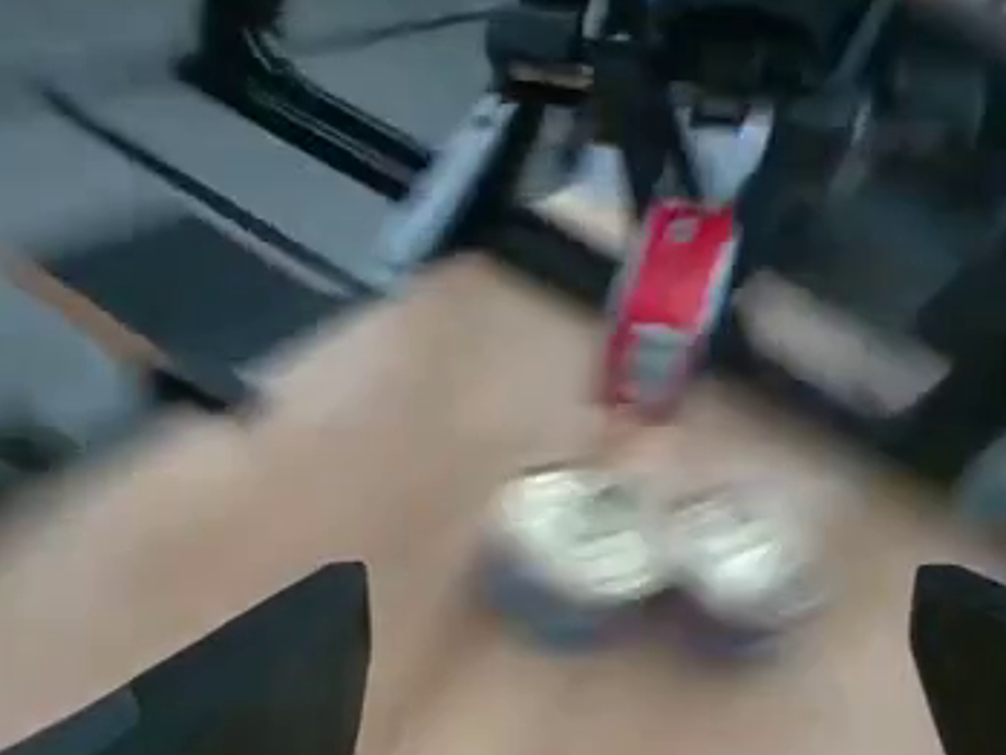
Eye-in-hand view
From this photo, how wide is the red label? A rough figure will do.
4 centimeters
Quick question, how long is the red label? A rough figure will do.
8 centimeters
